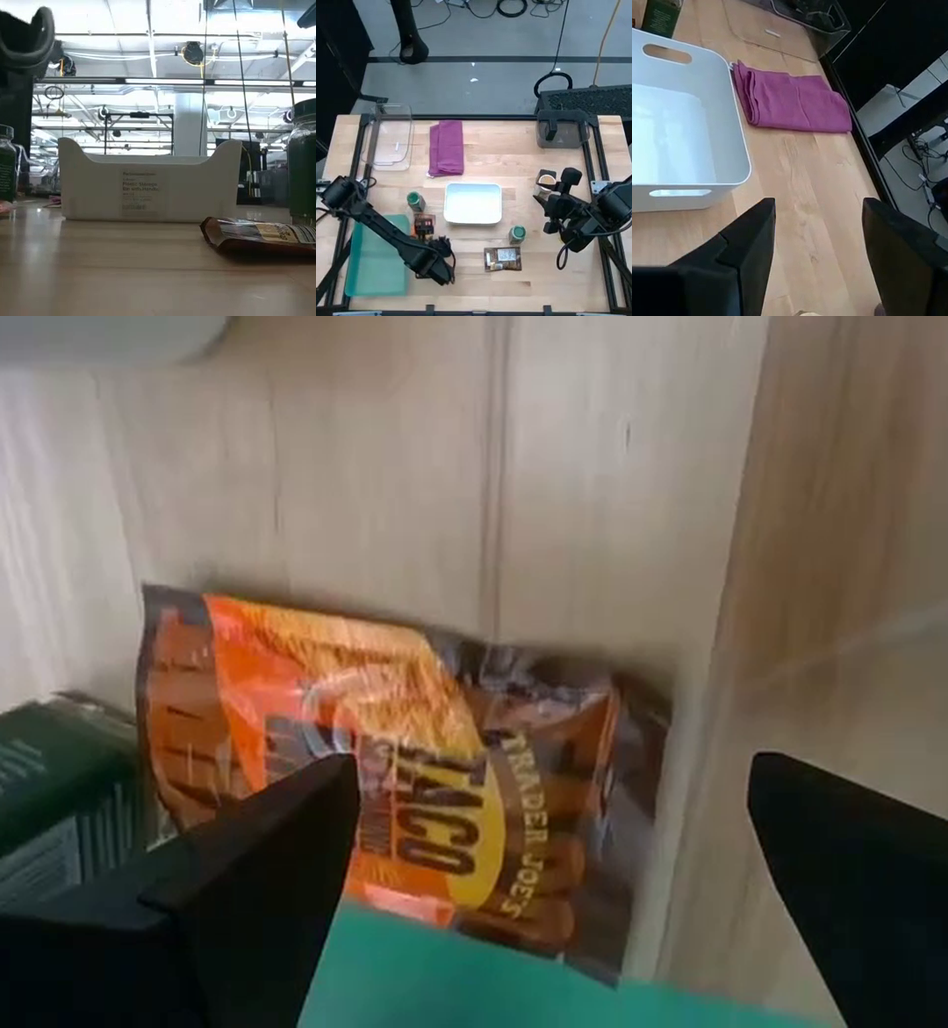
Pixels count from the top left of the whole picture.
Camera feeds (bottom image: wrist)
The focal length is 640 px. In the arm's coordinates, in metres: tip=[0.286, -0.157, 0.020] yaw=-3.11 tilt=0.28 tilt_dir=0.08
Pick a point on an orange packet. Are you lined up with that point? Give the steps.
Orange packet: pixel (407, 791)
Going straight down, the gripper lands at: (572, 732)
Gap right in the picture: about -0.036 m
Gap up in the picture: about -0.018 m
Picture right, in the arm's axes = (cos(yaw), sin(yaw)) = (cos(-3.11), sin(-3.11)) = (-1.000, -0.032)
Picture up, in the arm's axes = (-sin(yaw), cos(yaw)) = (0.032, -1.000)
Move = gap right * picture right + gap up * picture up = -0.036 * (-1.000, -0.032) + (-0.018) * (0.032, -1.000) = (0.035, 0.019) m
New position = tip + move = (0.286, -0.157) + (0.035, 0.019) = (0.321, -0.138) m
Distance to move = sqrt(0.035^2 + 0.019^2) = 0.040 m
Lined up (within 0.02 m)? 0.040 >= 0.02, so no
